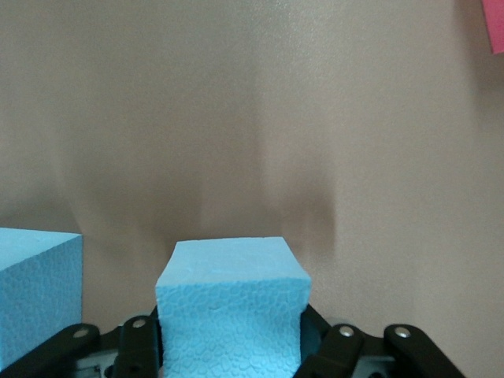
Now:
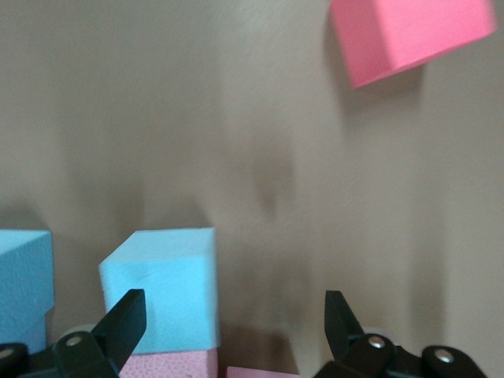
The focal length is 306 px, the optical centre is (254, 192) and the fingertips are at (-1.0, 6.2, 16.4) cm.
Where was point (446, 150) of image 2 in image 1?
out of view
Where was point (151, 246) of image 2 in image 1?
[217, 263]
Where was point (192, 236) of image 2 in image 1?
[264, 246]
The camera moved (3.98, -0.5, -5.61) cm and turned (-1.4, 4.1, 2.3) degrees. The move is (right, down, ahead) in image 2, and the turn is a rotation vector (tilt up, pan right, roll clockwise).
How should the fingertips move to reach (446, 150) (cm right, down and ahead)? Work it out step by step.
Match in image 1: out of view, so can't triangulate
Depth by eye ≈ 23.8 cm
Right of the camera ≈ 15.1 cm
Down from the camera ≈ -3.3 cm
From the fingertips = (right, down, depth) − fingertips = (15.1, -3.3, 23.8) − (-1.0, 6.2, 16.4) = (16.1, -9.5, 7.4) cm
Between the fingers? no
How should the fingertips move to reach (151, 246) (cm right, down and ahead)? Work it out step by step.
Match in image 1: (217, 263)
Lens distortion: small
Without the rotation = (217, 263) rotated by (1.4, -4.1, -2.3) degrees = (198, 258)
Shift in x = 198 − 151 = 47 px
Pixels from centre = 198 − 254 = -56 px
Depth = (focal length × move right − pixels from centre × move ahead) / shift = (306 × 3.98 − (-56) × (-5.61)) / 47 = (1217.88 − 314.16) / 47 = 903.72 / 47 = 19.2 cm
Right of the camera = (x − centre x) × depth / focal length = (151 − 254) × 19.2 / 306 = -6.5 cm
Down from the camera = (y − centre y) × depth / focal length = (246 − 192) × 19.2 / 306 = 3.4 cm
From the fingertips = (right, down, depth) − fingertips = (-6.5, 3.4, 19.2) − (-1.0, 6.2, 16.4) = (-5.5, -2.8, 2.8) cm
Between the fingers? no
